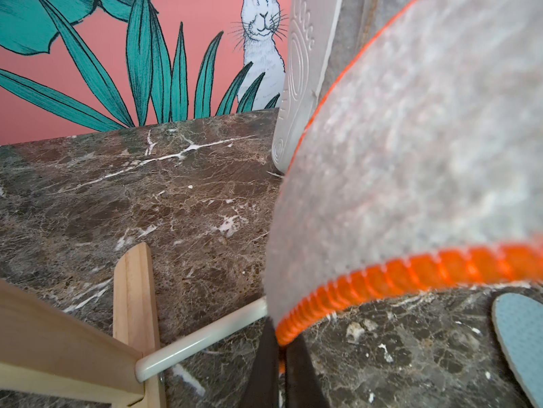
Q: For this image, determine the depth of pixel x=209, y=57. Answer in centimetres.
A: 39.5 centimetres from the camera.
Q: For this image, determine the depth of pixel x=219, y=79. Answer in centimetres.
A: 42.1 centimetres from the camera.
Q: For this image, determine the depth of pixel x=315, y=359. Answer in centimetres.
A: 18.0 centimetres from the camera.
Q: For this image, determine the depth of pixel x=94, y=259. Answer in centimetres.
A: 24.9 centimetres from the camera.
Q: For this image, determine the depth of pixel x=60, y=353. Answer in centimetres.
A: 10.8 centimetres from the camera.
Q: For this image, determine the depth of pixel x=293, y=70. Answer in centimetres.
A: 19.9 centimetres from the camera.
